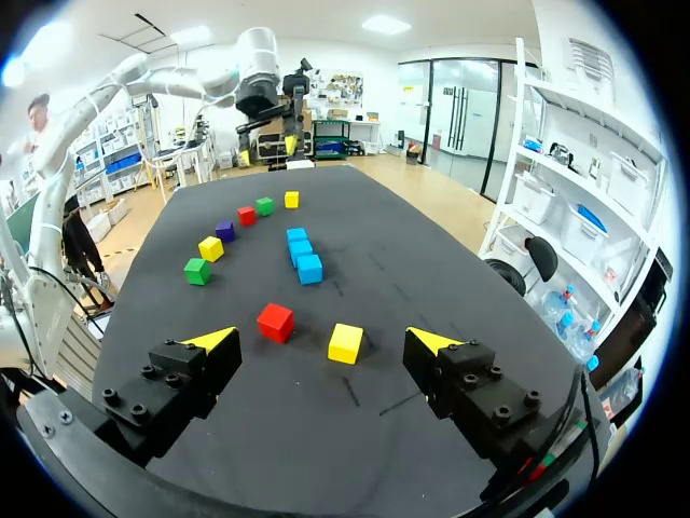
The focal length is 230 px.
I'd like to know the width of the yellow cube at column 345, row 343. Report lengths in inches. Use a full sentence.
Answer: Side to side, the width of the yellow cube at column 345, row 343 is about 1.2 in.
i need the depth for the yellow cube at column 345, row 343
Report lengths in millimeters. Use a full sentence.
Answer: The yellow cube at column 345, row 343 is at a depth of 214 mm.
